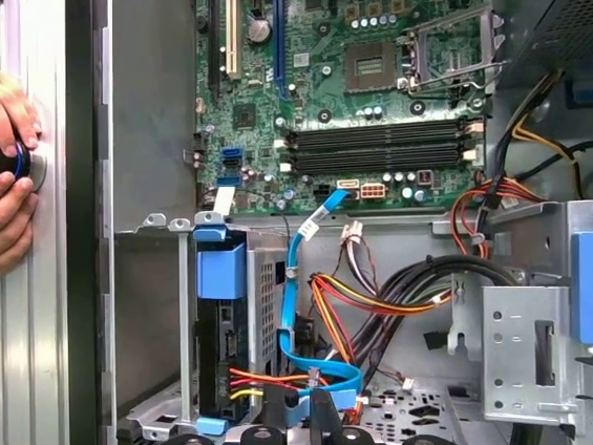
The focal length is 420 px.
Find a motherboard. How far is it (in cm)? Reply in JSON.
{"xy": [350, 88], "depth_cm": 34.2}
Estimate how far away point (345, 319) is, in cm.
35.7
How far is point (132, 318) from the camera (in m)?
0.29
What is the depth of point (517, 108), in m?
0.32
